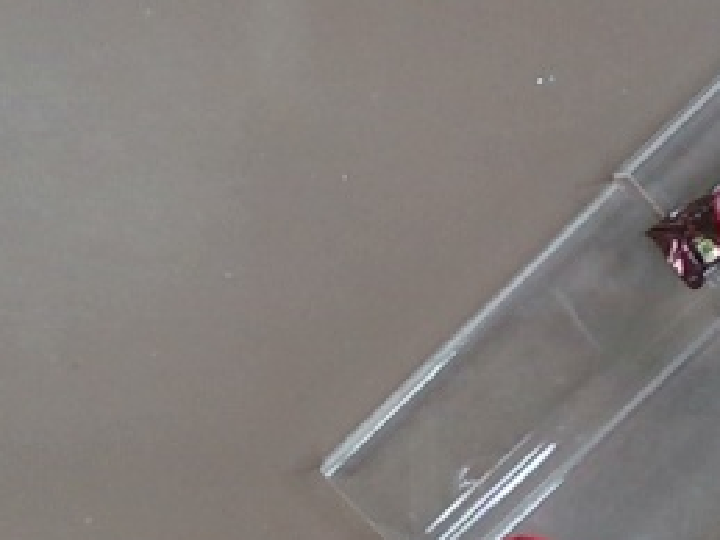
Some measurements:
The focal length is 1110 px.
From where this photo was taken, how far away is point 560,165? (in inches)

roughly 24.1 in

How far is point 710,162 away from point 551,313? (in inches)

roughly 4.6 in

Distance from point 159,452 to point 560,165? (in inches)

roughly 10.8 in

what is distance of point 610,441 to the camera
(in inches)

roughly 23.6 in

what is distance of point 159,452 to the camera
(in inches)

roughly 24.5 in

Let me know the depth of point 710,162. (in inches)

roughly 23.8 in

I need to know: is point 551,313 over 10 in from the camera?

yes

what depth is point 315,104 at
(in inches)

roughly 24.3 in

